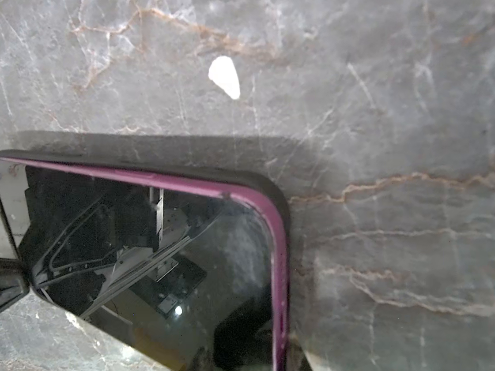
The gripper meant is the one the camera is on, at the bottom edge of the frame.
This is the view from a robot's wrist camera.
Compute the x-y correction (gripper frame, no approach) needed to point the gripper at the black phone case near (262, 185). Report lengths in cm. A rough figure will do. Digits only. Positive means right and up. (1, 5)
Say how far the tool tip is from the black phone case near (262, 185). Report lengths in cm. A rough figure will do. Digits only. 5
